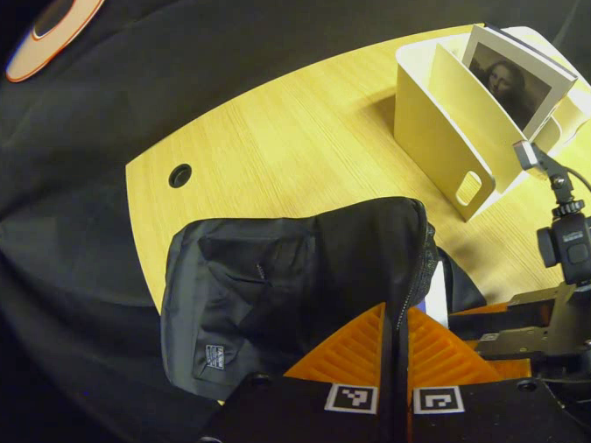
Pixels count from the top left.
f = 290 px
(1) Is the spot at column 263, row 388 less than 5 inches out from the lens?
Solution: Yes.
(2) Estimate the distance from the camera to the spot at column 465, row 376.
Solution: Around 2.8 inches.
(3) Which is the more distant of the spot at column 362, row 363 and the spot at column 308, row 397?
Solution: The spot at column 362, row 363.
